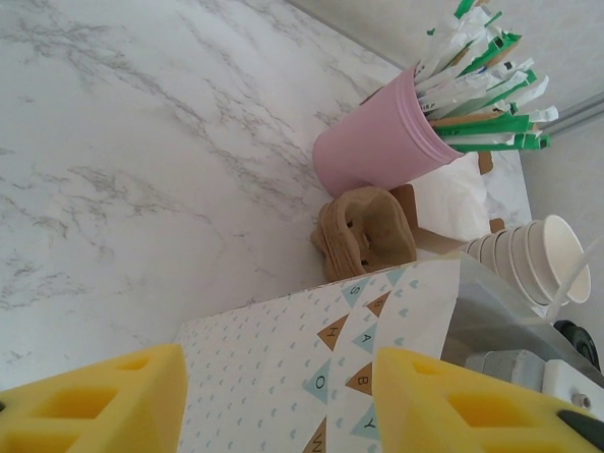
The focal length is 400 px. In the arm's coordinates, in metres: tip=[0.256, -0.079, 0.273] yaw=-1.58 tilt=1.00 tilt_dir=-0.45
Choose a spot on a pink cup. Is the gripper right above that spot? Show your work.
Pink cup: pixel (385, 145)
Spot straight below the gripper: (91, 378)
Gap right in the picture ~ 0.228 m
Gap up in the picture ~ 0.235 m
Picture right, in the arm's axes = (cos(yaw), sin(yaw)) = (cos(-1.58), sin(-1.58)) = (-0.009, -1.000)
Picture up, in the arm's axes = (-sin(yaw), cos(yaw)) = (1.000, -0.009)
Move = gap right * picture right + gap up * picture up = 0.228 * (-0.009, -1.000) + 0.235 * (1.000, -0.009) = (0.233, -0.230) m
Goal = tip + move = (0.256, -0.079) + (0.233, -0.230) = (0.489, -0.309) m
Distance to move = sqrt(0.233**2 + (-0.230)**2) = 0.327 m
Lined up (within 0.02 m)? 0.327 >= 0.02, so no
